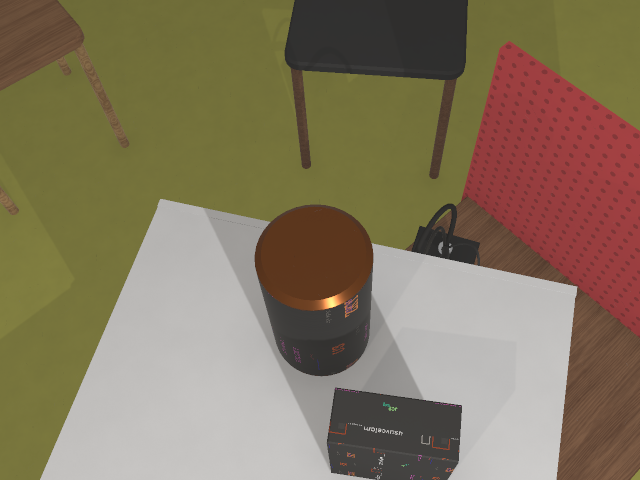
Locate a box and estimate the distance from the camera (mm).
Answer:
(392,436), 373 mm

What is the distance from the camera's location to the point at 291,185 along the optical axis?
2.08 metres

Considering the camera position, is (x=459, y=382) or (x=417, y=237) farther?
(x=417, y=237)

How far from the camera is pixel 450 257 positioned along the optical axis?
3.537ft

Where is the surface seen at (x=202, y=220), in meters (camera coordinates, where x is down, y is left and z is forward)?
(-0.015, 0.090, 0.542)

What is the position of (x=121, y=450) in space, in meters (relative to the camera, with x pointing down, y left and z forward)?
(0.138, 0.130, 0.461)

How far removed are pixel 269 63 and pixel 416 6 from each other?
2.220ft

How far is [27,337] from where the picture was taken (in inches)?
74.39

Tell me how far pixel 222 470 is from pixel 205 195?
1.68 metres

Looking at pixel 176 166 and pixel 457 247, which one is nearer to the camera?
pixel 457 247

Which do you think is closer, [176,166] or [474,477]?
[474,477]

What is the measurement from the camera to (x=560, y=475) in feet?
3.49

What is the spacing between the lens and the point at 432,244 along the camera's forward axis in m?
1.09

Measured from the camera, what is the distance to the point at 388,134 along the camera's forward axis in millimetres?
2159

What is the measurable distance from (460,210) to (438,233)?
209 mm

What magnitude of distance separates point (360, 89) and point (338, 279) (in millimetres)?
1938

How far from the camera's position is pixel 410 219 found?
201.3 cm

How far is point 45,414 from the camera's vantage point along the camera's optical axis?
1.79 metres
